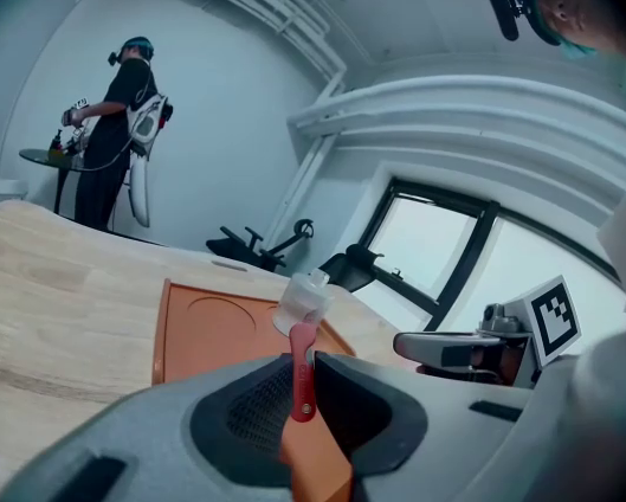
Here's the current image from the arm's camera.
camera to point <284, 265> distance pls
It's about 136.8 centimeters away.
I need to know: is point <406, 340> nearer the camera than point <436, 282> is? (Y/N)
Y
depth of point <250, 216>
Roughly 196.7 centimeters from the viewpoint.
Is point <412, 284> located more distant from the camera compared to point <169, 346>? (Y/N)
Y
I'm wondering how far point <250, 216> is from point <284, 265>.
About 93.7 centimeters.
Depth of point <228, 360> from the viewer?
12.8 centimeters or so.
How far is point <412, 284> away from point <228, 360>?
Around 147.7 centimeters, point to point.
